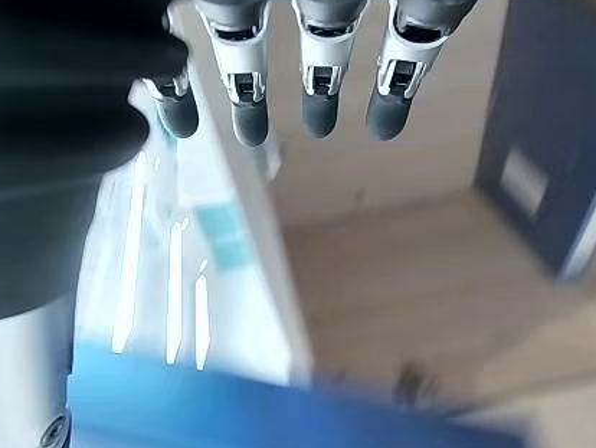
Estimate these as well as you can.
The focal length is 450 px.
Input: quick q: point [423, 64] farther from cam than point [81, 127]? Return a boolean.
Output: true
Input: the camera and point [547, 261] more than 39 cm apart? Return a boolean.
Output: true
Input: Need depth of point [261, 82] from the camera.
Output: ~14.1 cm
